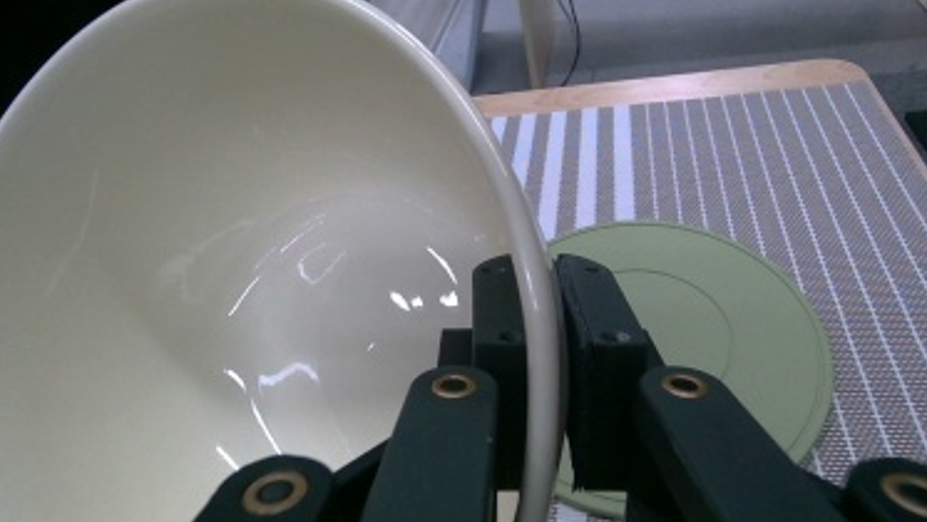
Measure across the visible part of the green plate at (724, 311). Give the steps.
Physical size ~ 13.5 cm
Edges: (607, 227), (830, 397)
Apparent size = sqrt((830 - 607)**2 + (397 - 227)**2) = 280 px
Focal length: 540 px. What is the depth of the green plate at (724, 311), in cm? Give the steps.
Distance = focal length * physical size / apparent size = 540 * 13.5 / 280 = 26.0 cm
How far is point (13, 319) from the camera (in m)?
0.141
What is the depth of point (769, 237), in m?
0.282
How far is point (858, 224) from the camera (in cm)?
27.6
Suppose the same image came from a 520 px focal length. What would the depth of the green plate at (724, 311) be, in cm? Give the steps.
Distance = focal length * physical size / apparent size = 520 * 13.5 / 280 = 25.1 cm
